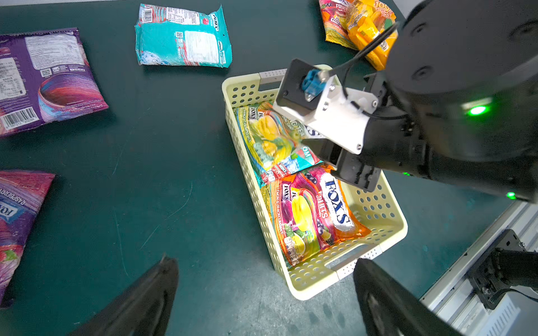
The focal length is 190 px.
If you use the teal candy bag located at (180,36) as a reference, is the basket located at (374,207) on the left or the right in the photo? Return JSON.
Answer:
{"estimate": "right"}
With a forward move of 20 cm, do the fingertips end up short of where they'd be level with the teal candy bag located at (180,36)? Return JSON.
Answer:
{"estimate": true}
In the photo, which way is away from the teal candy bag located at (180,36) for the gripper, vertically speaking? Return JSON.
Answer:
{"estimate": "down"}
Would the fingertips end up short of the basket located at (374,207) if the gripper moved forward exactly 8 cm? Return JSON.
Answer:
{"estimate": true}
To head to the teal candy bag located at (180,36), should the basket located at (374,207) move down or up in the image? Return JSON.
Answer:
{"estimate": "up"}
